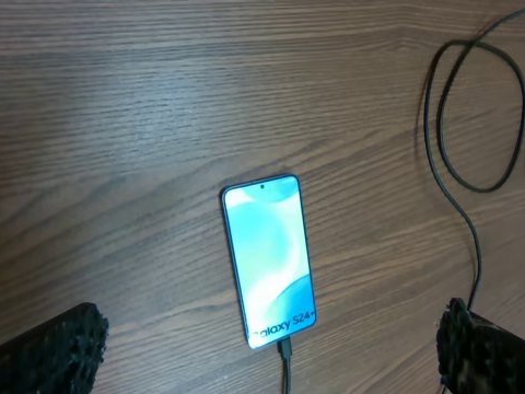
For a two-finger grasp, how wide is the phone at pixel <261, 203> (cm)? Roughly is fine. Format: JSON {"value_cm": 7}
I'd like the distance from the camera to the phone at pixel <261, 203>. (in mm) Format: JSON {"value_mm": 317}
